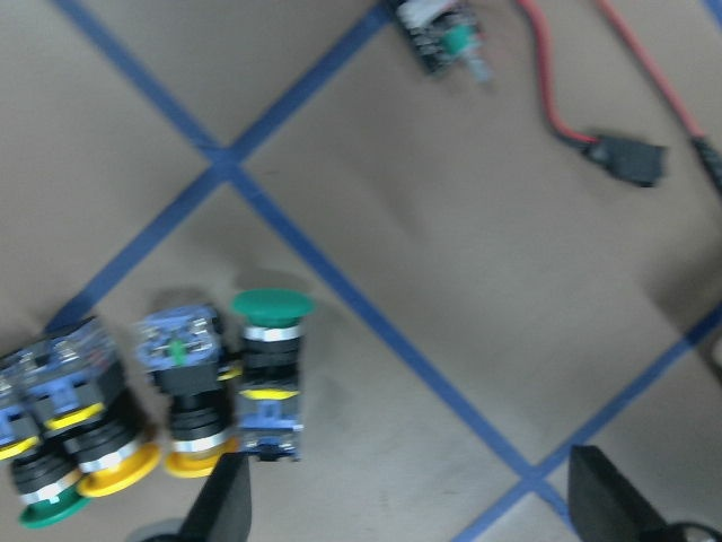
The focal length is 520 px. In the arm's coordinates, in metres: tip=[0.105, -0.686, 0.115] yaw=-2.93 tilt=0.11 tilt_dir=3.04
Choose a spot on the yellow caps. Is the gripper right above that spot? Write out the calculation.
Yellow caps: at (114, 480)
Spot straight below the gripper: (366, 349)
Offset right in the picture ≈ -0.121 m
Offset up in the picture ≈ -0.047 m
Picture right, in the arm's axes = (cos(yaw), sin(yaw)) = (cos(-2.93), sin(-2.93)) = (-0.978, -0.210)
Picture up, in the arm's axes = (-sin(yaw), cos(yaw)) = (0.210, -0.978)
Move = offset right · picture right + offset up · picture up = -0.121 · (-0.978, -0.210) + (-0.047) · (0.210, -0.978) = (0.108, 0.071) m
Target = tip + move = (0.105, -0.686) + (0.108, 0.071) = (0.213, -0.615) m
Distance to move = √(0.108² + 0.071²) = 0.129 m
Lined up (within 0.02 m)? 0.129 ≥ 0.02, so no
